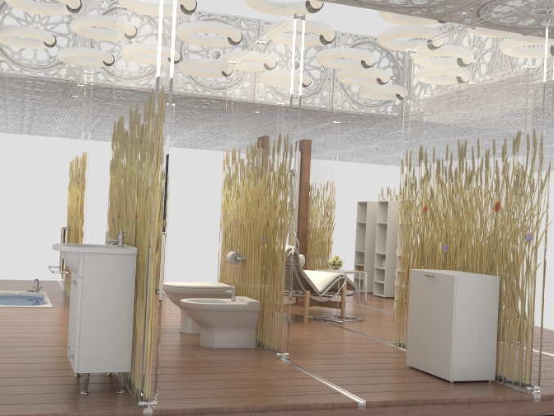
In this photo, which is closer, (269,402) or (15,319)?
(269,402)

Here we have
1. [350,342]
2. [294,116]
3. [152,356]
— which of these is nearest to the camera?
[152,356]

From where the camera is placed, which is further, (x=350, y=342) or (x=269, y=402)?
(x=350, y=342)

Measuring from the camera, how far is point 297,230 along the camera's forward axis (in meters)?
11.7

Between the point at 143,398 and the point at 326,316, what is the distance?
4552 mm

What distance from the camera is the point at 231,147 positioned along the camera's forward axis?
6.96 meters

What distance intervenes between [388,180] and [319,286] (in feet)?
13.7

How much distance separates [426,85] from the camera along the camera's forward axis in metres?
6.09

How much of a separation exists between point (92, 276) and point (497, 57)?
10.4 ft

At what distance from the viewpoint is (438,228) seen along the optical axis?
5.79 meters

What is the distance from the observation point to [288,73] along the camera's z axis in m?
5.60

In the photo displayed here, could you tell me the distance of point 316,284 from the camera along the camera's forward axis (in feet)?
26.7

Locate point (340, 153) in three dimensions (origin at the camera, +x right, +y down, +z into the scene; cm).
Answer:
(150, -128, 1739)

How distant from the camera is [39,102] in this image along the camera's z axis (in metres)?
11.8

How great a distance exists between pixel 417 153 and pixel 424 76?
2.10 ft

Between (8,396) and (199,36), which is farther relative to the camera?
(199,36)

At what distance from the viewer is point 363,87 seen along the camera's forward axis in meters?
10.7

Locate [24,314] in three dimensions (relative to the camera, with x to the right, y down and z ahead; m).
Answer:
(-2.52, 1.06, 7.27)

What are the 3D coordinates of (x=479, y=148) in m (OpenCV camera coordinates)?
(1.47, -0.43, 5.34)

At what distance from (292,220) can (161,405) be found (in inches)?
80.0

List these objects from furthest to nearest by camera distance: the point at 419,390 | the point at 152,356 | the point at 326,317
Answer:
1. the point at 326,317
2. the point at 419,390
3. the point at 152,356

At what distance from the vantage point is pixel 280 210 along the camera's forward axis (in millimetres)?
5586

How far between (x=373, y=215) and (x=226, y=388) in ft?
24.9
